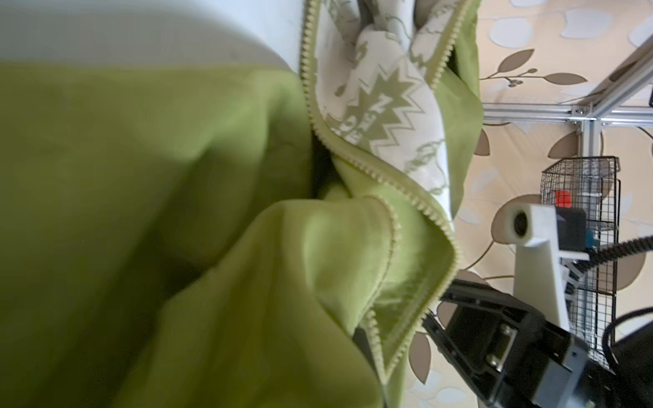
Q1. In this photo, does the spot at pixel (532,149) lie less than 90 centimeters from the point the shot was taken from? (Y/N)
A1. Y

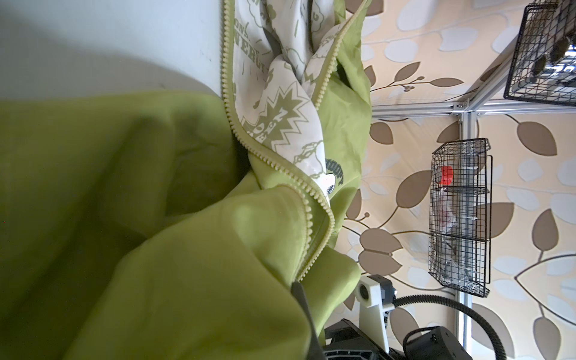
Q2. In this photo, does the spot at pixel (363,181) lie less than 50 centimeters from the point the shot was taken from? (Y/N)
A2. N

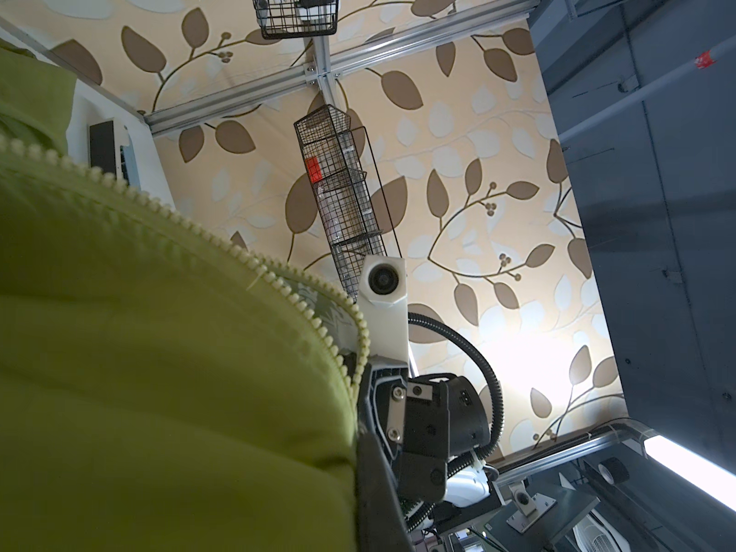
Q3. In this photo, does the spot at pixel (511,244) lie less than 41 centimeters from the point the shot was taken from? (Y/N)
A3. N

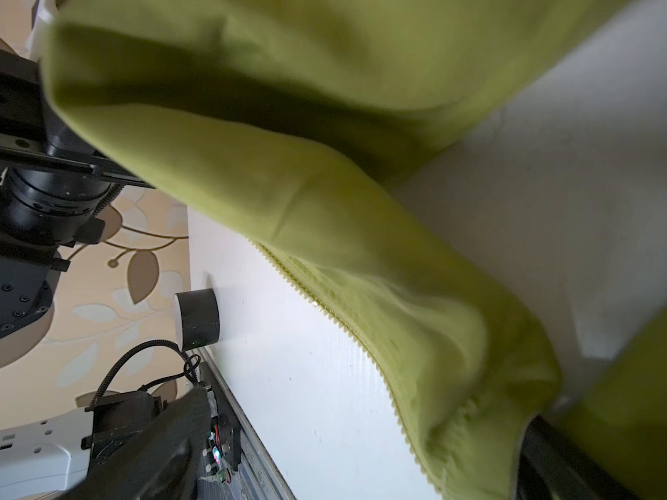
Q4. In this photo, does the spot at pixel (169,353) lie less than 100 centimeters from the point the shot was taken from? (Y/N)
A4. Y

